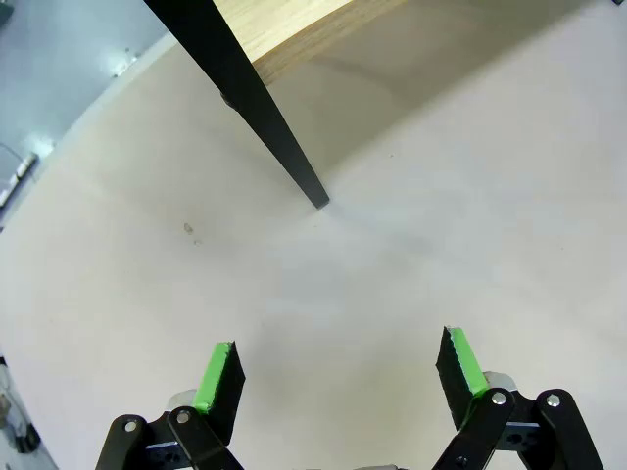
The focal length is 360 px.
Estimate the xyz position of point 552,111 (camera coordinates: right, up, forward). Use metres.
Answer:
(0.188, 0.102, 0.224)

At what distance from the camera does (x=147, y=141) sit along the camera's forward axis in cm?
27.4

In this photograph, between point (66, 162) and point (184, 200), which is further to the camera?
point (66, 162)

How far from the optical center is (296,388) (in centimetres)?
23.4

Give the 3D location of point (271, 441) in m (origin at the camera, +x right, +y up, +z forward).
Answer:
(-0.031, -0.148, 0.232)

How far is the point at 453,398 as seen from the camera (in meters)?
0.104

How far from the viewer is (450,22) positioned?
24.4 cm

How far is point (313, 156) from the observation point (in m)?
0.249

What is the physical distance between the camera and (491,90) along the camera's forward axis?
0.766 feet

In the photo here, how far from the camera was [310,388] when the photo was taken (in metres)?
0.232

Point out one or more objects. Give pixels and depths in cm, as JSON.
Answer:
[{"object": "shelf leg", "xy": [269, 117], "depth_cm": 11.9}]

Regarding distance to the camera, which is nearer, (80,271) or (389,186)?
(389,186)

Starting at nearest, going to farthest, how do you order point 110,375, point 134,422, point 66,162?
point 134,422 < point 110,375 < point 66,162

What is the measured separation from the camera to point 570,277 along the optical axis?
0.210m

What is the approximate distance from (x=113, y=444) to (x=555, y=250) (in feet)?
0.893

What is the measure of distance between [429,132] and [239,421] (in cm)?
25.3

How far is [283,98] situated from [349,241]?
0.121 meters

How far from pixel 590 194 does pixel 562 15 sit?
182 mm
